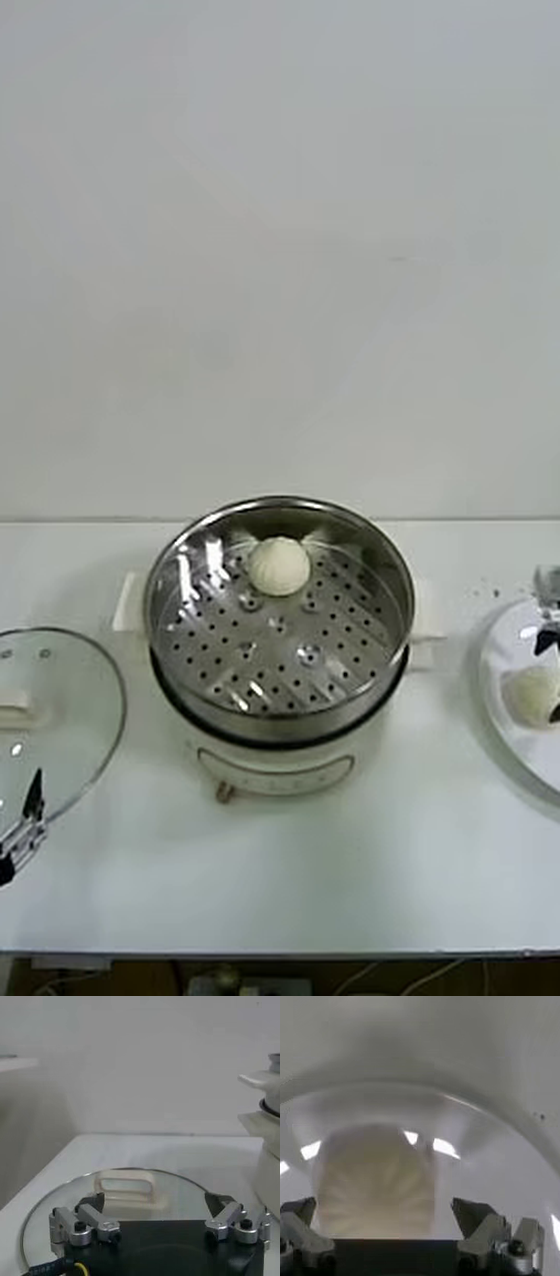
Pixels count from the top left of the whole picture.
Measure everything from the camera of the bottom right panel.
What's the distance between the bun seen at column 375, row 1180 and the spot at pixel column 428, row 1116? 58 millimeters
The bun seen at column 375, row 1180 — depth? 258 millimeters
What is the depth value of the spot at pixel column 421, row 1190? 269 millimeters
